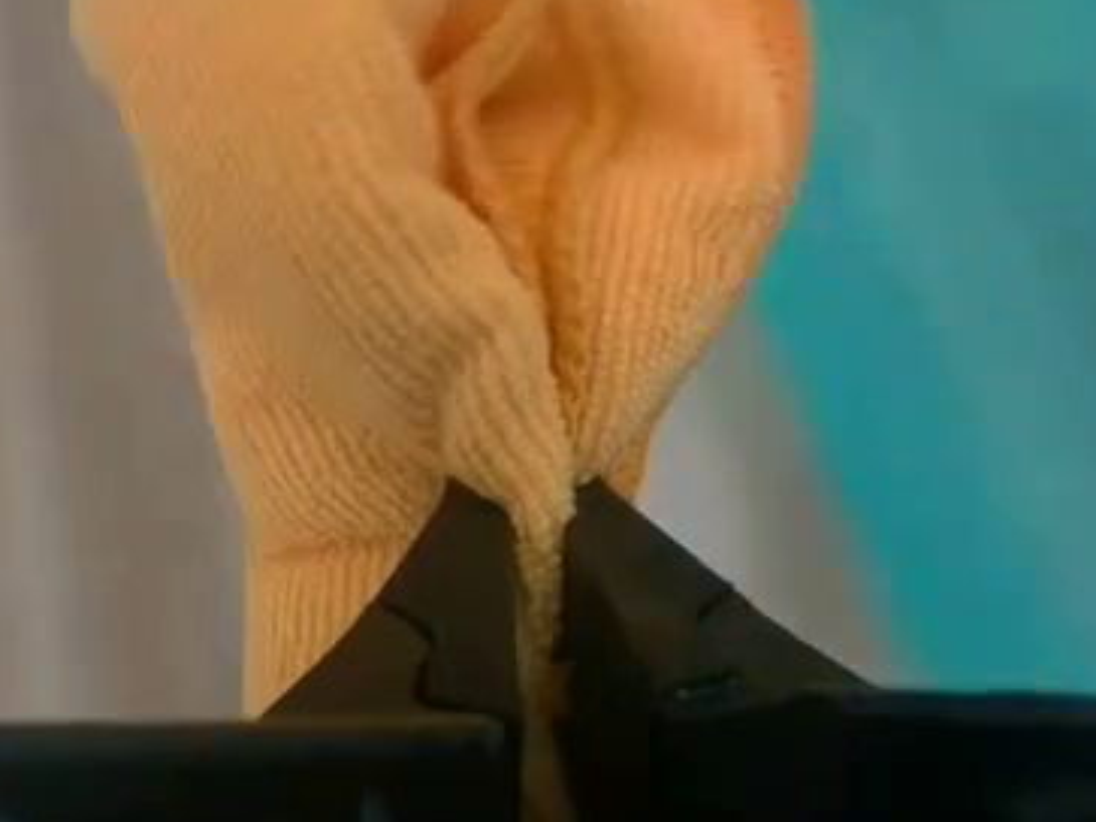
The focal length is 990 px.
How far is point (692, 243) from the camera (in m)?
0.111
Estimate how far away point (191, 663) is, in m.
0.215
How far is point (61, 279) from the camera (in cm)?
24.8
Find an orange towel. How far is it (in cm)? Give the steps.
Position in the image: (439, 31)
Endpoints: (167, 252), (762, 252)
Apparent size = 762 - 167 = 595 px
Physical size: about 7.0 cm
Distance = focal length * physical size / apparent size = 990 * 7.0 / 595 = 11.6 cm
